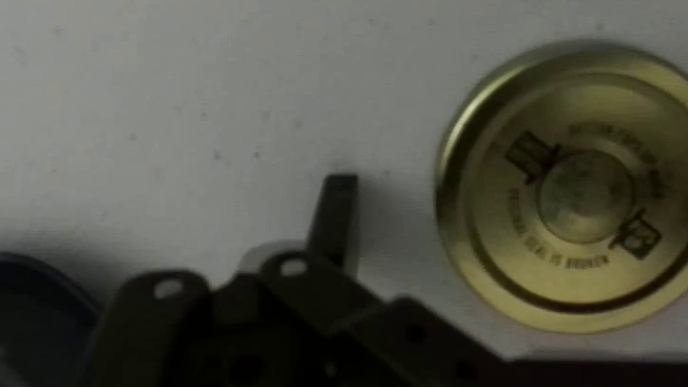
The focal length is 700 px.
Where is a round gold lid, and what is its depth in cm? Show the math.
Position in the image: (588, 181)
Opposite edges: (586, 45), (586, 332)
Size in the image = 332 - 45 = 287 px
True size: about 6.4 cm
Distance from the camera = focal length * true size / size in the image = 700 * 6.4 / 287 = 15.6 cm
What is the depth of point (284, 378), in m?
0.115
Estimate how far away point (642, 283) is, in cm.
15.3
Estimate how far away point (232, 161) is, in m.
0.155
